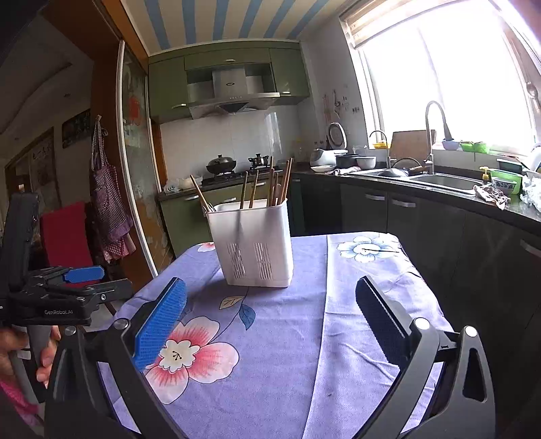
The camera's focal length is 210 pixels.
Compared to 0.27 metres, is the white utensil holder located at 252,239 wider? no
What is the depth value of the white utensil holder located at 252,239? 0.357 metres
